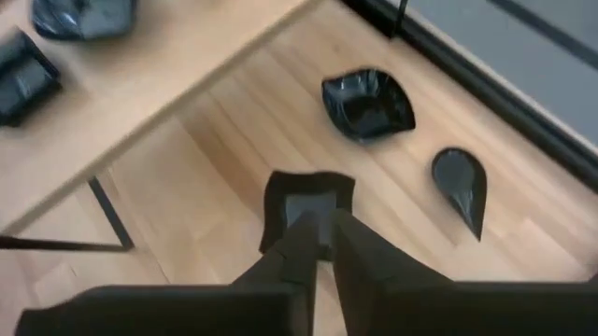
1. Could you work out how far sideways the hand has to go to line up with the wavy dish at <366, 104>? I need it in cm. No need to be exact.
Right 6cm
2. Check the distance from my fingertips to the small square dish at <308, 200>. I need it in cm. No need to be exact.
About 21cm
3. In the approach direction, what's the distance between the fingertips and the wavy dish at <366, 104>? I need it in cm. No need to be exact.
About 24cm
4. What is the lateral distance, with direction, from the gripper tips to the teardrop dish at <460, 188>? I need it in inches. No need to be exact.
Right 6in
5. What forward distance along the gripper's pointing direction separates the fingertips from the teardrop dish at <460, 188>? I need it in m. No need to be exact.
About 0.18m
